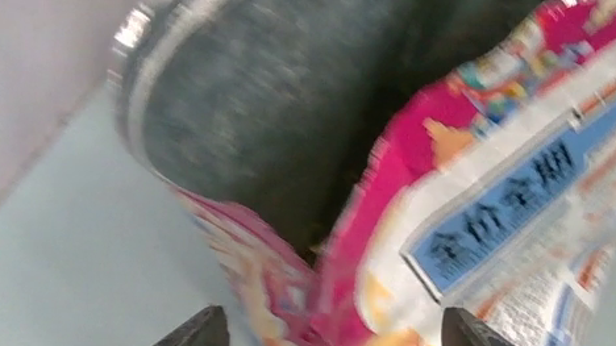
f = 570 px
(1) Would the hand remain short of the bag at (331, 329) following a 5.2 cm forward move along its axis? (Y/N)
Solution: N
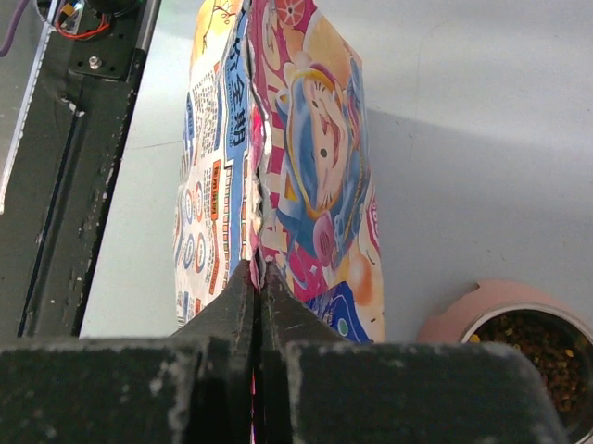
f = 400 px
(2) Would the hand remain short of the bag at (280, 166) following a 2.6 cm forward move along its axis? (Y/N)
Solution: Y
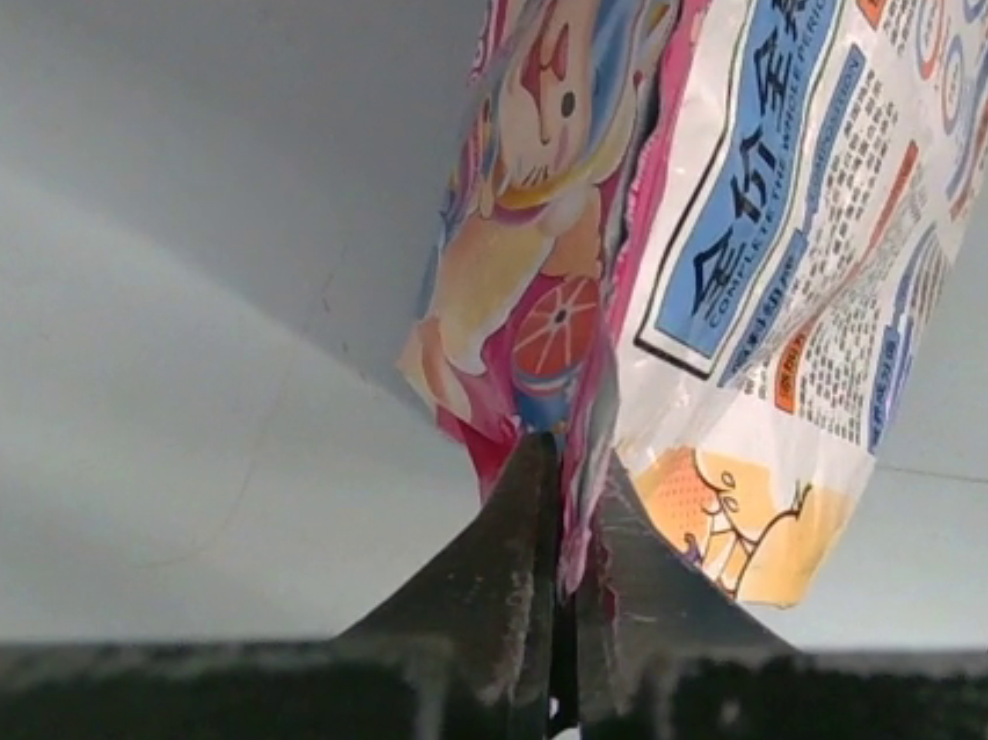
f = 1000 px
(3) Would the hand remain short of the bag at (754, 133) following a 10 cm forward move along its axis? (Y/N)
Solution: N
